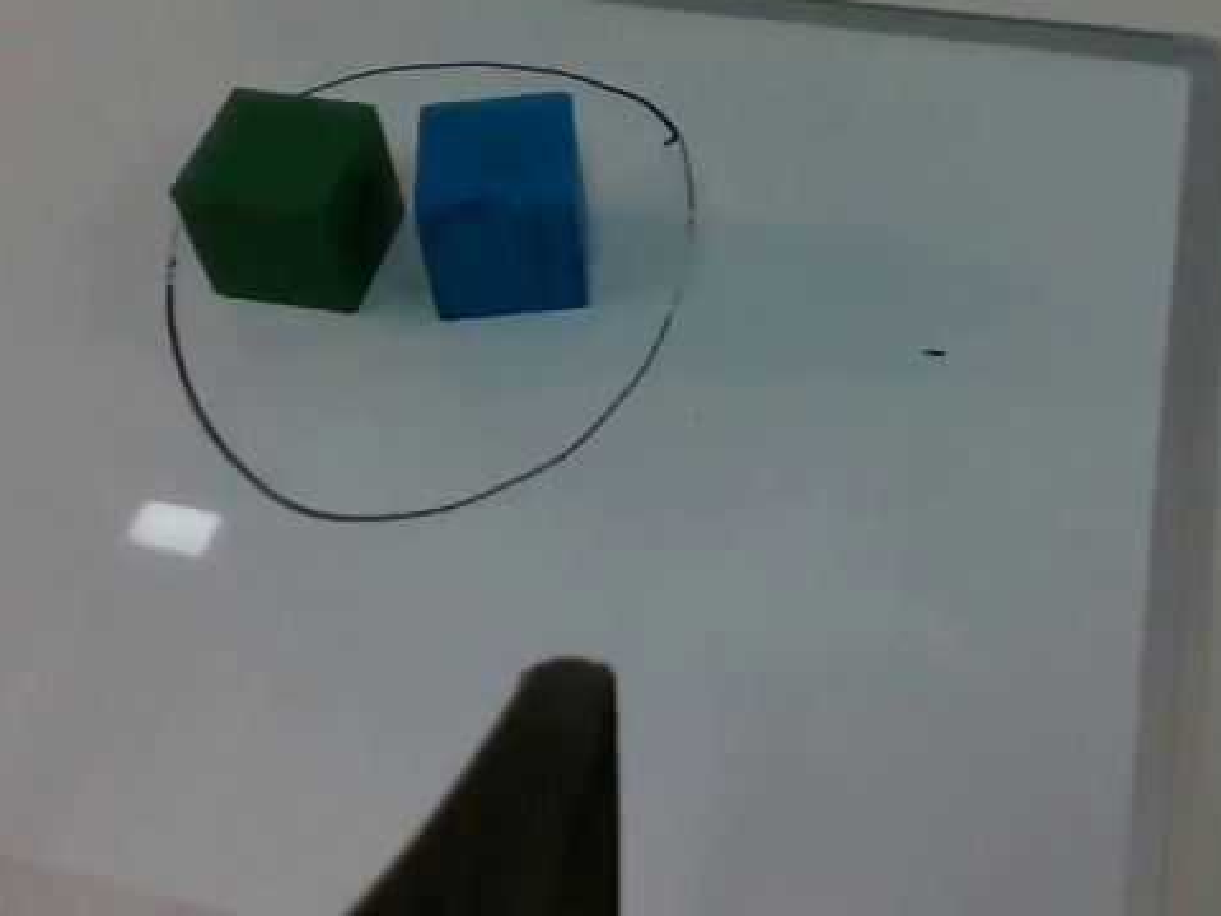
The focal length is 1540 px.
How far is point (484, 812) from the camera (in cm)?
9.3
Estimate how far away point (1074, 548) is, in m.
0.44
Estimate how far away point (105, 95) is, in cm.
59.5
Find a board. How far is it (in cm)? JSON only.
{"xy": [878, 507], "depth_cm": 45.3}
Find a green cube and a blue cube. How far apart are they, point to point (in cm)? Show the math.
Green cube: at (286, 197), depth ≈ 47.6 cm
Blue cube: at (499, 171), depth ≈ 47.6 cm
Gap across the image ≈ 6.6 cm
Depth gap = 47.6 - 47.6 = 0.0 cm
Total distance = √(gap across the image² + depth gap²) = √(6.6² + 0.0²) = 6.6 cm
